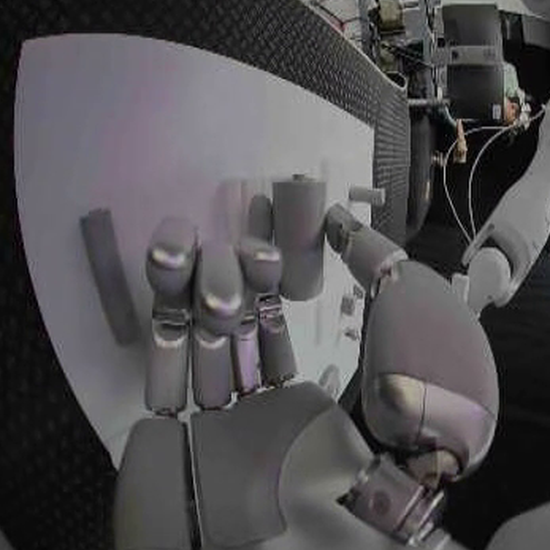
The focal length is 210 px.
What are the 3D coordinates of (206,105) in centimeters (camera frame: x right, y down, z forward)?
(-4.3, -8.1, 11.0)

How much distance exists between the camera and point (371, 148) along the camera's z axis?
289 mm

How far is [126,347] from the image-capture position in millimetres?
102

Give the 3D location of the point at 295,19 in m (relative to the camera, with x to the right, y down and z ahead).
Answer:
(0.013, -0.187, 0.140)

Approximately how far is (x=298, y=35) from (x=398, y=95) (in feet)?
1.282

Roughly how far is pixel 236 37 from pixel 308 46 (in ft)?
0.288

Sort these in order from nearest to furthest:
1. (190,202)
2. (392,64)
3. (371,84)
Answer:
1. (190,202)
2. (371,84)
3. (392,64)

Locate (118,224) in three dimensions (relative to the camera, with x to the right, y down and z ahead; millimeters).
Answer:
(-79, -19, 91)

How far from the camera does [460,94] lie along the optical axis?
621 mm

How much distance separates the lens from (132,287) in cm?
10.1

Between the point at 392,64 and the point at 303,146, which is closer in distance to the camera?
the point at 303,146

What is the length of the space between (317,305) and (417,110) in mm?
1187

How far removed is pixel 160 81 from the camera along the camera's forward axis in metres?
0.088

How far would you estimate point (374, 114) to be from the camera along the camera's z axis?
289 millimetres

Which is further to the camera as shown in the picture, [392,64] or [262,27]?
[392,64]

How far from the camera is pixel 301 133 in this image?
172 mm

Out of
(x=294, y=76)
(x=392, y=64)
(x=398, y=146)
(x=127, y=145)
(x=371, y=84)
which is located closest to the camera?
(x=127, y=145)

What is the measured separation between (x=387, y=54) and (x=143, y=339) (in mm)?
1499

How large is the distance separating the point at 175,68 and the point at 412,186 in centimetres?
127.5

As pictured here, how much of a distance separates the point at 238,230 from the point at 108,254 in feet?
0.267

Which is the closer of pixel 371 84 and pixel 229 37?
pixel 229 37

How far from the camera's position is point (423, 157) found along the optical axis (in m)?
0.936

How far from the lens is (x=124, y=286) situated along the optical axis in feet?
0.322
